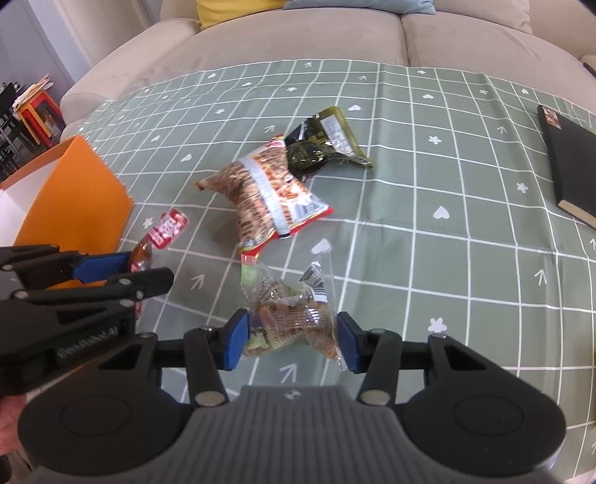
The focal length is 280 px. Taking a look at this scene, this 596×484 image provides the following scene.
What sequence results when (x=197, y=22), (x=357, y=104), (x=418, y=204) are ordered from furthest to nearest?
(x=197, y=22) > (x=357, y=104) > (x=418, y=204)

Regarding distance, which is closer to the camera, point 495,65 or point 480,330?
point 480,330

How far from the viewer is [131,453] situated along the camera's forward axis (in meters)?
0.034

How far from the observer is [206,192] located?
275 mm

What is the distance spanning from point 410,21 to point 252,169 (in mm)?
636

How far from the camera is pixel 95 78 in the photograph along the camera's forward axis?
0.590 metres

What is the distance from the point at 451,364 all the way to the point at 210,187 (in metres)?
0.199

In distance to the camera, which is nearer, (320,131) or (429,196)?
(429,196)

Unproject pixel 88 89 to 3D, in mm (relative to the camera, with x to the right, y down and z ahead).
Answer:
(-619, -464, 571)

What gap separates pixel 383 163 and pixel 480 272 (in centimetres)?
13.3

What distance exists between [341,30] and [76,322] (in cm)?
63.2

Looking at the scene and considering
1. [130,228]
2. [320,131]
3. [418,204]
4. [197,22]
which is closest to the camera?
[418,204]

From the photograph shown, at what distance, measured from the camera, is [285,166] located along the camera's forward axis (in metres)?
0.202

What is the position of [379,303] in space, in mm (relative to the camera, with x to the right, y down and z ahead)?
(57, 42, 186)

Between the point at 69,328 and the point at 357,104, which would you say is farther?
the point at 357,104

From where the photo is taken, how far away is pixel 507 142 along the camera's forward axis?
0.798 feet

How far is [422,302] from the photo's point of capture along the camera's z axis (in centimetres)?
18.0

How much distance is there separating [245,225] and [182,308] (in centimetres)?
8.7

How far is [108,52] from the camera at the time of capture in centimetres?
160.3

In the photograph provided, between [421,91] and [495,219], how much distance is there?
0.218 meters

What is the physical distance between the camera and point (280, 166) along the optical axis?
7.82 inches

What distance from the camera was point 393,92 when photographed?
321 millimetres

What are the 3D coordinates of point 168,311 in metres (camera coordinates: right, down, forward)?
(-0.108, 0.057, 0.212)
